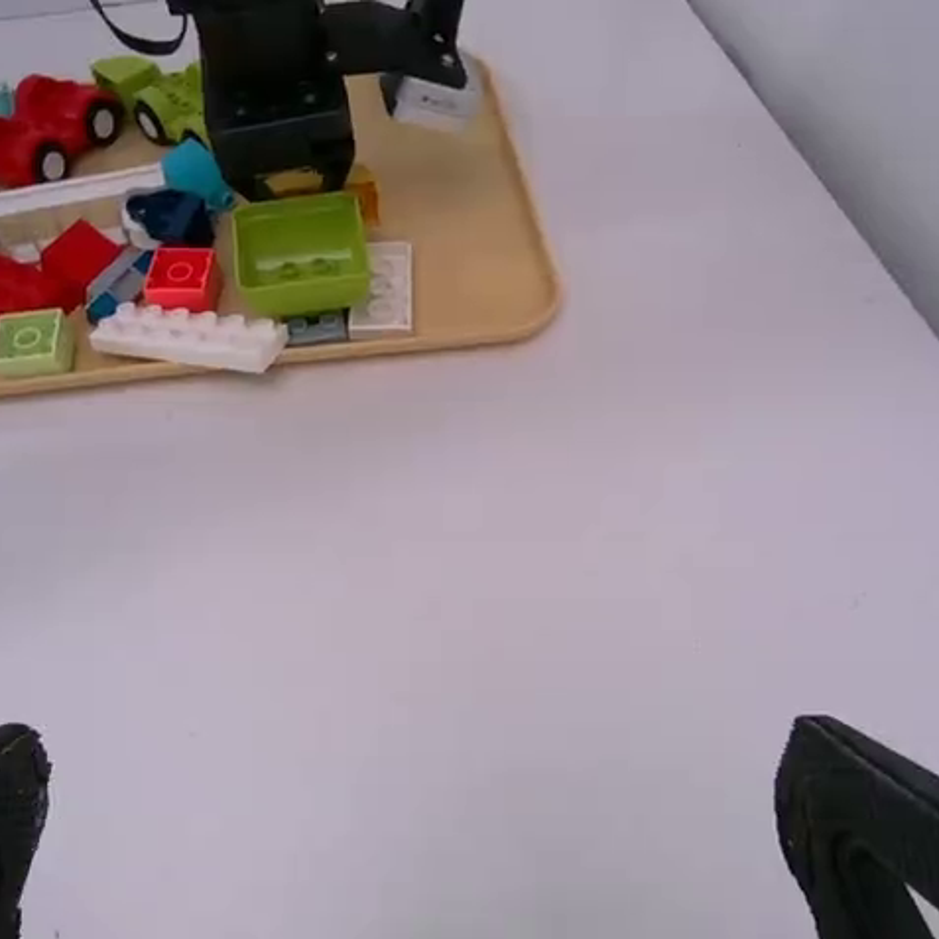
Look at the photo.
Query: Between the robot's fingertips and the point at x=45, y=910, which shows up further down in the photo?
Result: the point at x=45, y=910
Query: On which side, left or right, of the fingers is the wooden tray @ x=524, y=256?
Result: right
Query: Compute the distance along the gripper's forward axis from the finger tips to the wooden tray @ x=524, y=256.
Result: 378 mm
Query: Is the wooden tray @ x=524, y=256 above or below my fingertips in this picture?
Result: above
